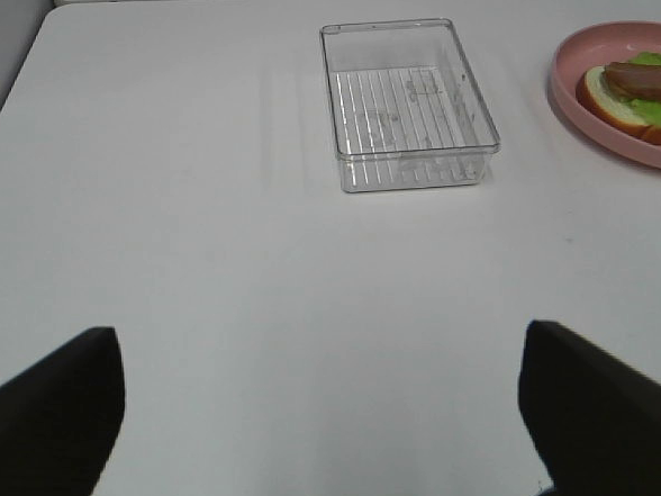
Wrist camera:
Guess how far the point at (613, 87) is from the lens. approx. 516 millimetres
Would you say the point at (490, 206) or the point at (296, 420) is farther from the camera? the point at (490, 206)
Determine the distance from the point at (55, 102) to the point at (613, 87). approx. 539 millimetres
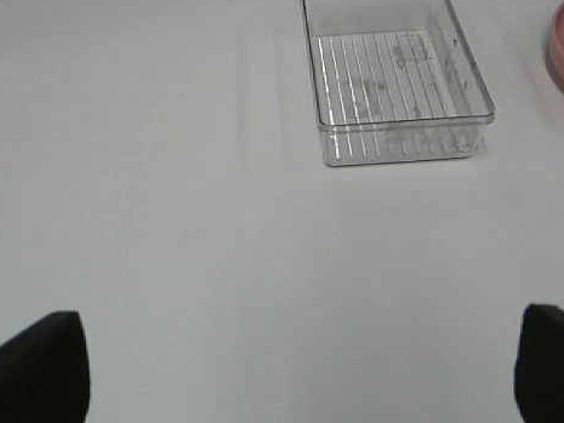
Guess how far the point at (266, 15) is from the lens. approx. 611 millimetres
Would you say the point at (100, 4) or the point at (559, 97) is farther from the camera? the point at (100, 4)
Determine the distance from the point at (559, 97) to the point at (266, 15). approx. 294 millimetres
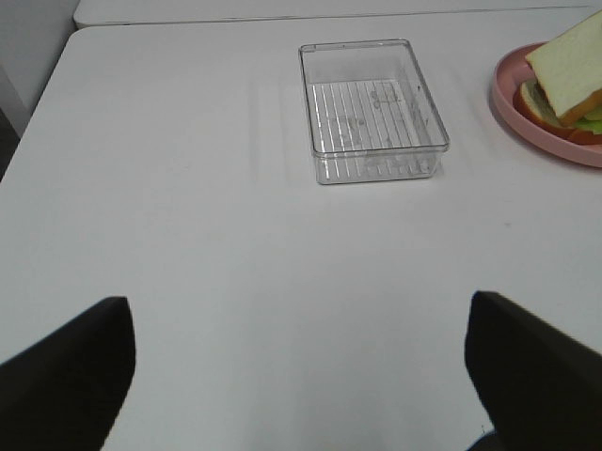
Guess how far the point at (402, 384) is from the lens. approx. 348 millimetres
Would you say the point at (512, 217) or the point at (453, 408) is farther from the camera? the point at (512, 217)
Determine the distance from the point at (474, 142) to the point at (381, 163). approx. 128 millimetres
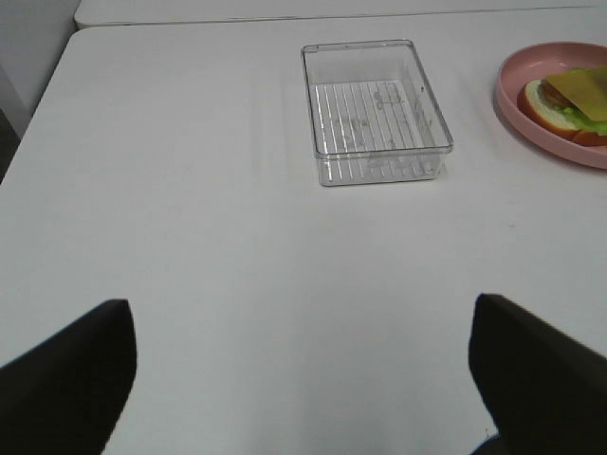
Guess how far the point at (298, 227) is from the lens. approx. 446 millimetres
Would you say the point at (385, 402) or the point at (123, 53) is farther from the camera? the point at (123, 53)
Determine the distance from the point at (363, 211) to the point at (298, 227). approx. 67 millimetres
